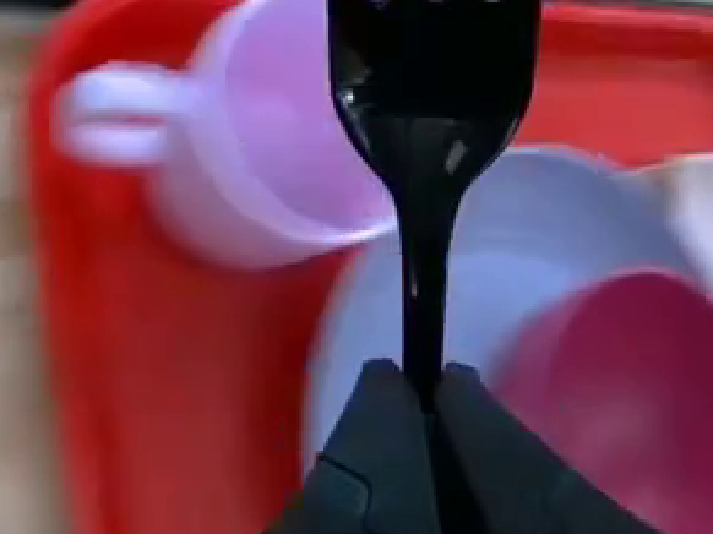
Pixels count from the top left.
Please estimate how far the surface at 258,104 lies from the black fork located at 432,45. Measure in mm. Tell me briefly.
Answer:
It comes to 219mm.
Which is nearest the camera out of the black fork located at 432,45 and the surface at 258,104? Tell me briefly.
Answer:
The black fork located at 432,45 sits closer.
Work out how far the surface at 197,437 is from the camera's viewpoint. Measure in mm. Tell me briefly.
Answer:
Depth: 317mm.
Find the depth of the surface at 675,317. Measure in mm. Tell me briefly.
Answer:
346mm or so.
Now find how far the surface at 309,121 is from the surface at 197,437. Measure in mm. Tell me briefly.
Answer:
approx 133mm
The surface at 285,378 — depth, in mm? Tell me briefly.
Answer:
Looks like 336mm.
